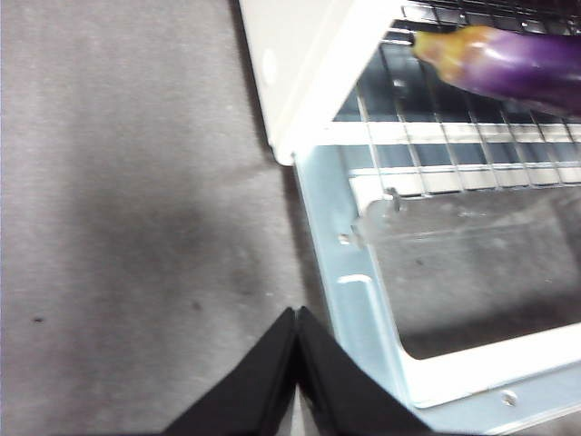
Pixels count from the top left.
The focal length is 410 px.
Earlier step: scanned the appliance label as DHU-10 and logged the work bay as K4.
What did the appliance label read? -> DHU-10
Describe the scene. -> A small white and pale blue appliance, like a toy toaster oven, sits open on a dark grey surface. A purple object with a yellowish end rests on its wire rack. A black gripper tip points up from the bottom edge of the view.
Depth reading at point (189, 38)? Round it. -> 12 inches
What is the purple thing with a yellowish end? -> A toy eggplant, by the look of it
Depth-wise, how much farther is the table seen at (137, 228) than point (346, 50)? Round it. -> 3 inches
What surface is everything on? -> A dark grey, slightly marked surface
